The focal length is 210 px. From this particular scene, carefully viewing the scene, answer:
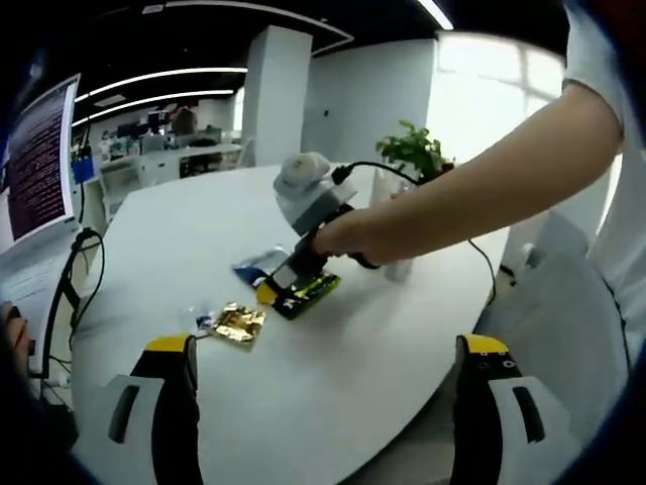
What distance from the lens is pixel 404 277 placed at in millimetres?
373

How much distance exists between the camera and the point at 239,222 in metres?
0.503

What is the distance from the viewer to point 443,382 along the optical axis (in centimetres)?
19.3

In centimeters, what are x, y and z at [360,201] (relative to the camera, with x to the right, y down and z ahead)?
(11.8, -13.8, 73.3)

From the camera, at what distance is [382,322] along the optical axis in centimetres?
28.0

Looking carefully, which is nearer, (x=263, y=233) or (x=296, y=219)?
(x=296, y=219)

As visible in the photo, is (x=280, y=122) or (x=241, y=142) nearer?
(x=280, y=122)

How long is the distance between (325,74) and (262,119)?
1600 mm

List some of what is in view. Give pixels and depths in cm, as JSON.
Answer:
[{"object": "sachet", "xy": [302, 291], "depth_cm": 30.8}, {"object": "gold packet", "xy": [235, 324], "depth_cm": 24.6}]

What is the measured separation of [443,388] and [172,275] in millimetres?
452

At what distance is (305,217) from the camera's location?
0.219 m

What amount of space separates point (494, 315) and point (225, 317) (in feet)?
5.917

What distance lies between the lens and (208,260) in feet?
1.178

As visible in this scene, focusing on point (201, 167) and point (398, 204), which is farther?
point (201, 167)

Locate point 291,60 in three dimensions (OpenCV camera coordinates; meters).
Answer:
(-0.506, -2.544, 2.181)

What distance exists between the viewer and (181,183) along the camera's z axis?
796 mm

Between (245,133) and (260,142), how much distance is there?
378 mm

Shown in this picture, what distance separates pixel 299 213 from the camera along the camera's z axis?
0.219 metres
